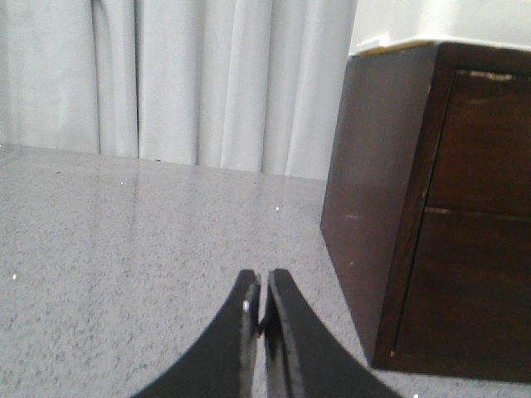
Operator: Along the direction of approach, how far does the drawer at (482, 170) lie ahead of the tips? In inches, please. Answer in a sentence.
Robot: The fingertips would come level with the drawer at (482, 170) after a forward move of 5.1 inches.
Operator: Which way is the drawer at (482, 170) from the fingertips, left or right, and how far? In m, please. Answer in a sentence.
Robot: For the fingers to line up with the drawer at (482, 170), the hand should shift 0.129 meters to the right.
